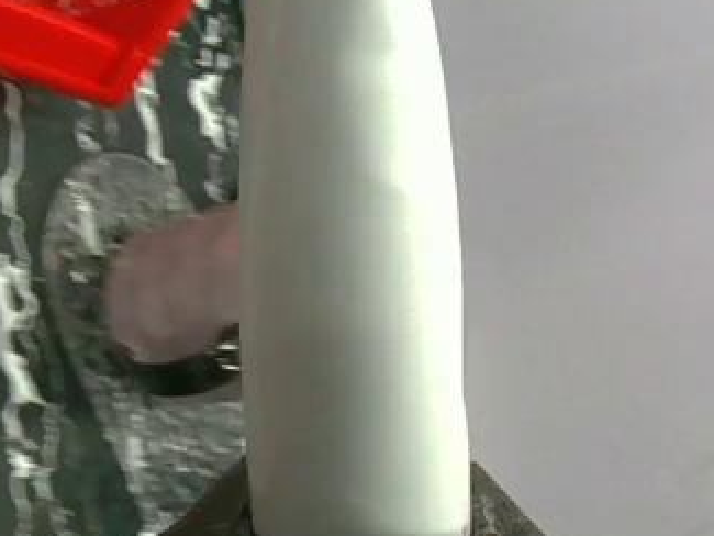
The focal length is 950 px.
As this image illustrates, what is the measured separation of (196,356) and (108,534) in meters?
0.101

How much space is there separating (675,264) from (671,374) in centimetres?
8.3

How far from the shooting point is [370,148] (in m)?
0.095

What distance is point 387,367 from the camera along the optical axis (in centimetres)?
9.8

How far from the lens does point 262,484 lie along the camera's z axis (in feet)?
0.343

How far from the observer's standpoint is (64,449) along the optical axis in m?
0.381

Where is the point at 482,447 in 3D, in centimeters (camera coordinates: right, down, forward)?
(10.3, 14.8, 77.0)

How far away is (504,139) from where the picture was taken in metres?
0.775

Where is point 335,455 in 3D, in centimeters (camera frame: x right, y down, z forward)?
(-0.2, 2.0, 9.9)

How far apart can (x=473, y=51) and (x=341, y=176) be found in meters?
0.722

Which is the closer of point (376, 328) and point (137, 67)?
point (376, 328)

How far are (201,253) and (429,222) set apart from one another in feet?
0.979

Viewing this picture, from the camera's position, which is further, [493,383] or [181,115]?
[493,383]

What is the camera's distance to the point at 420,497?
0.329ft

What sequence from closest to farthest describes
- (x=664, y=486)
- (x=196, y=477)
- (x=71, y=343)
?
(x=71, y=343) < (x=196, y=477) < (x=664, y=486)

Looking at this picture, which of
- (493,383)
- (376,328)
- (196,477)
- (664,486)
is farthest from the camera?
(493,383)

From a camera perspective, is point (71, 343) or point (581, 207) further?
point (581, 207)

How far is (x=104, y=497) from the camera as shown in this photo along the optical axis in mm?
397

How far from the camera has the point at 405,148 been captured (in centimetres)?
9.6

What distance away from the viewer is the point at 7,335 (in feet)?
1.200

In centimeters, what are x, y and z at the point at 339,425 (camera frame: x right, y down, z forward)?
(-0.2, 1.6, 9.8)

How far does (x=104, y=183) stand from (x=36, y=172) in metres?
0.039

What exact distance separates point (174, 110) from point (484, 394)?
0.386 meters
